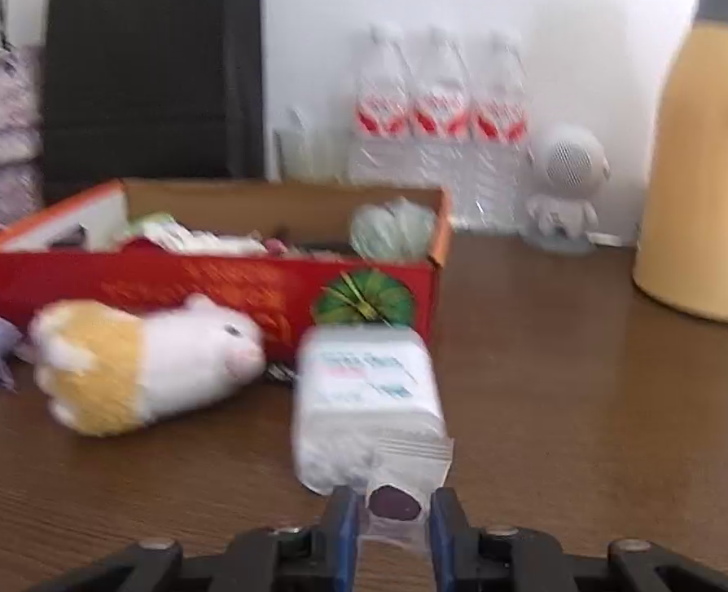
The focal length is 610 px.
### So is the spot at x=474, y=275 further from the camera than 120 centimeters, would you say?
no

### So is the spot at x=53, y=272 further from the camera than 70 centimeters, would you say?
no

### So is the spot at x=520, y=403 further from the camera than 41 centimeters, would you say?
no

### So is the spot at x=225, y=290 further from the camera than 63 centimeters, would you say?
no

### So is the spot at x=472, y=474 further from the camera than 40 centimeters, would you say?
no

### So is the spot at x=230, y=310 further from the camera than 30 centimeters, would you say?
yes

